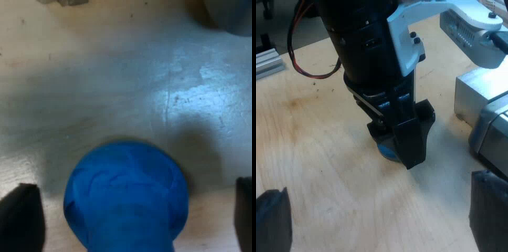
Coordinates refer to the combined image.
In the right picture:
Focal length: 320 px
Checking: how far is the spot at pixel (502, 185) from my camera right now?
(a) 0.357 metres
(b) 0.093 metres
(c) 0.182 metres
b
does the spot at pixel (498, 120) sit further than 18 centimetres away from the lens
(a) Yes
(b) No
a
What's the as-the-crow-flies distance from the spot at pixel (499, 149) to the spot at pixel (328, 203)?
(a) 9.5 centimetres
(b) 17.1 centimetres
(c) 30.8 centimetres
b
